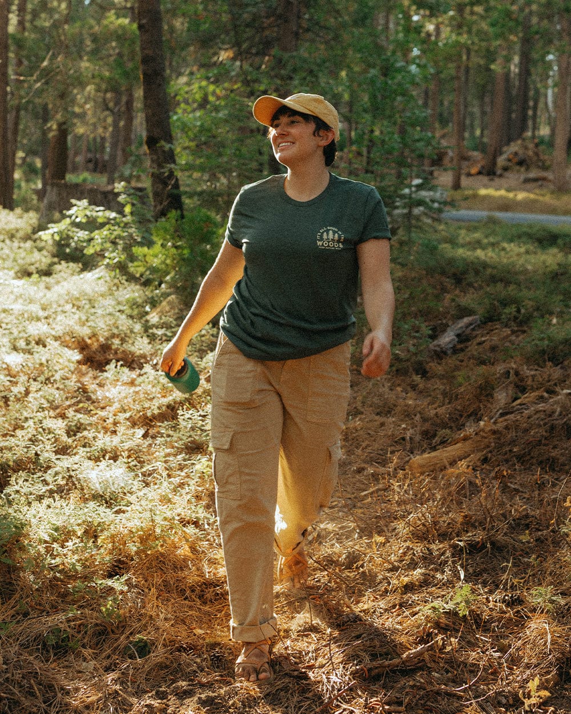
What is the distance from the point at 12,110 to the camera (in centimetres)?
2795

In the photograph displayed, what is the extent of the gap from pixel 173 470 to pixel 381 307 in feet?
7.61

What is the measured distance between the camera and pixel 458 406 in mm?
5988

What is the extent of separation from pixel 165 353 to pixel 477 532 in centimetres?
193

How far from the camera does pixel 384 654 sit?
318 cm

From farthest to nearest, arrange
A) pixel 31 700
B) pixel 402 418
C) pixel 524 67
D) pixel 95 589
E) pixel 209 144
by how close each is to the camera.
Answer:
pixel 524 67
pixel 209 144
pixel 402 418
pixel 95 589
pixel 31 700

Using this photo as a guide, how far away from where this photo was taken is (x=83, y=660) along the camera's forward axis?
313 centimetres

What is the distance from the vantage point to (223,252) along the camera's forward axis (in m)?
3.41

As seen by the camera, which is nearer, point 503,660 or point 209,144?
point 503,660

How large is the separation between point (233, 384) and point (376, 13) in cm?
2922

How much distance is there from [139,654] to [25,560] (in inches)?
27.2

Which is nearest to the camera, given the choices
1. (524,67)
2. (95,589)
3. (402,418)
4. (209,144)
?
(95,589)

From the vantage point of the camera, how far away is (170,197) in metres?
10.8

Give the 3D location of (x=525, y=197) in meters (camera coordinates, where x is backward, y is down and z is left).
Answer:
(-24.89, -5.36, -8.06)

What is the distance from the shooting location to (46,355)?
21.7ft

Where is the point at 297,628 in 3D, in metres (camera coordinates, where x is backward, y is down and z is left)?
(-3.41, 1.25, -0.06)

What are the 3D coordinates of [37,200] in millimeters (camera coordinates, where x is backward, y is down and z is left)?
(-28047, -5928, 9383)

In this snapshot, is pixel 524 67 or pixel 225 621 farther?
pixel 524 67

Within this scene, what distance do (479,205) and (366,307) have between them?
22.2 meters

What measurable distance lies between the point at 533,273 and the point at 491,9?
15.7 m

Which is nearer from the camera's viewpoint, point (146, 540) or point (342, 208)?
point (342, 208)

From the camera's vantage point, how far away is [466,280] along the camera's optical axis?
31.5ft

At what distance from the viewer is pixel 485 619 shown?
3354 millimetres
